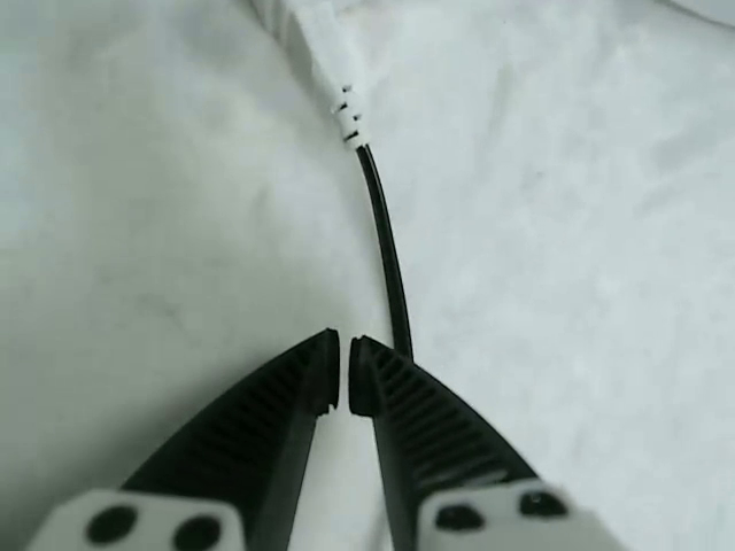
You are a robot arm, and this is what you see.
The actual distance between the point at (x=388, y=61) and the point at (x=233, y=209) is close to 6 cm.
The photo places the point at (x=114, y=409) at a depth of 13 cm.
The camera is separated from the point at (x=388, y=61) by 14 cm.
